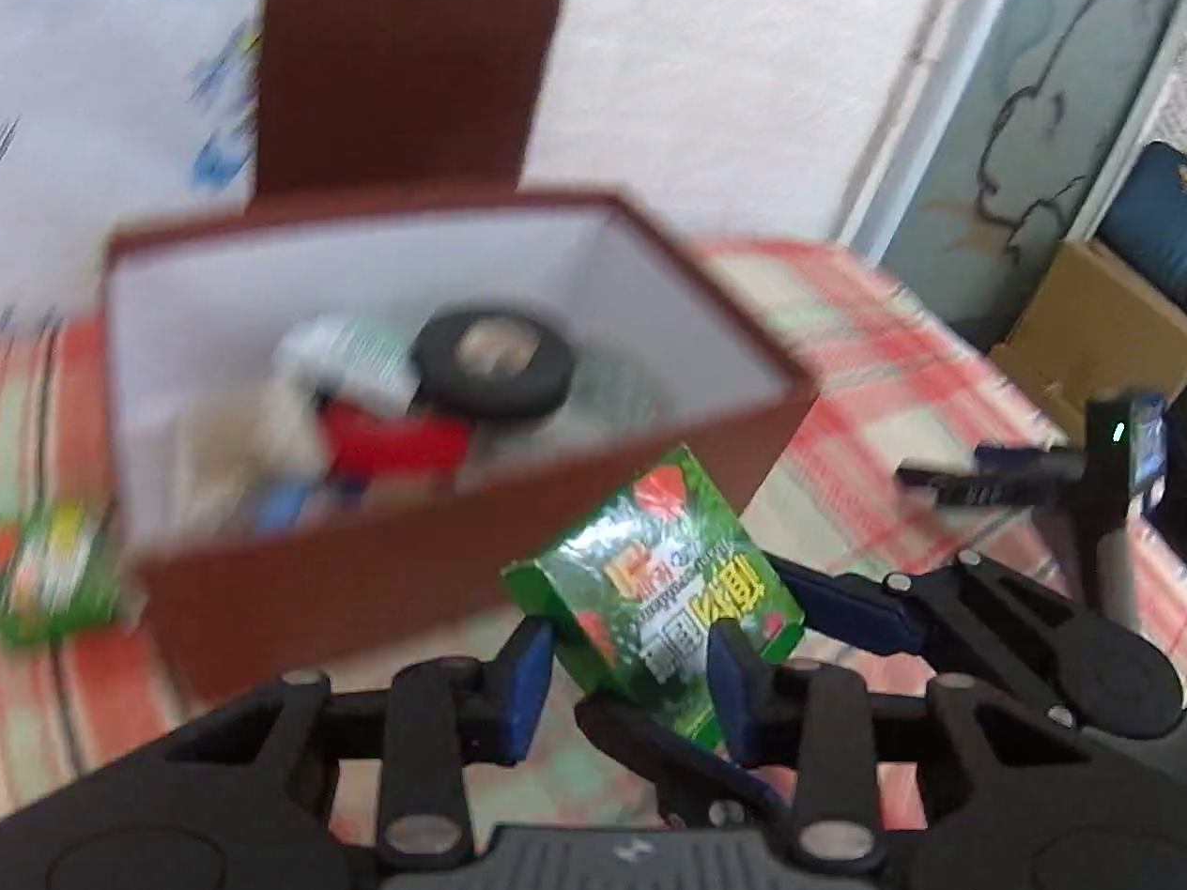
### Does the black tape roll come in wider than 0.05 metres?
yep

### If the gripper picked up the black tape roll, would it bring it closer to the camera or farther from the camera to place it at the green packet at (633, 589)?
closer

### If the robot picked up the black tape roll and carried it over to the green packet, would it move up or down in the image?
down

